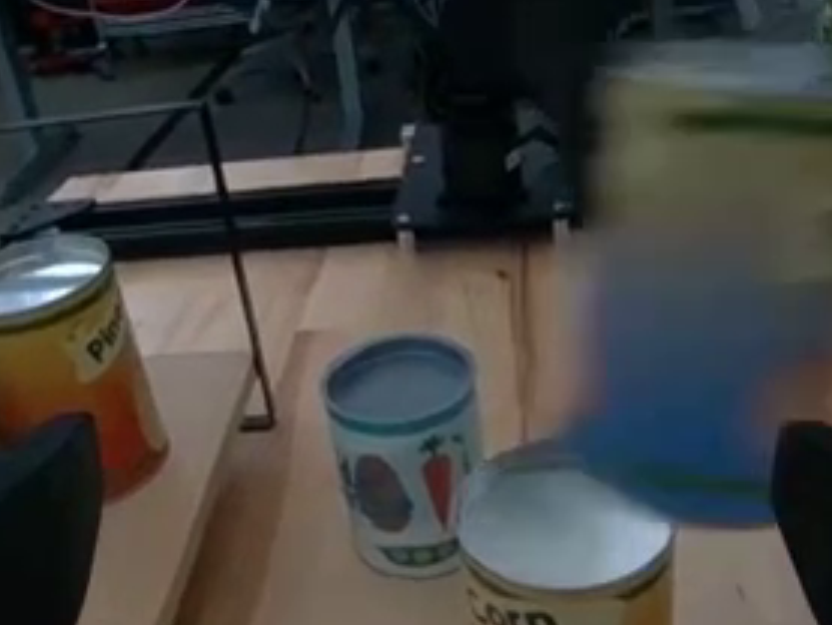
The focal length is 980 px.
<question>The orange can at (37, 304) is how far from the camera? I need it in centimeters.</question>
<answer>The orange can at (37, 304) lies at roughly 37.6 centimeters from the camera.</answer>
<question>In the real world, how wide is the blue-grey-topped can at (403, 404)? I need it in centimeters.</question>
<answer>To grasp the blue-grey-topped can at (403, 404), the gripper must open about 5.9 centimeters.</answer>
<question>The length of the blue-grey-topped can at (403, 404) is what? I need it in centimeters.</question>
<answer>The span of the blue-grey-topped can at (403, 404) along its longest direction is 10.1 centimeters.</answer>
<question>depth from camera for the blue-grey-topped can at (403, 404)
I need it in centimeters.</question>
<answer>The blue-grey-topped can at (403, 404) appears at a camera distance of 39.8 centimeters.</answer>
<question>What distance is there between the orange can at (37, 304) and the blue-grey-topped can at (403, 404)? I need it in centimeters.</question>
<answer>distance from the orange can at (37, 304) to the blue-grey-topped can at (403, 404) is roughly 15.0 centimeters</answer>
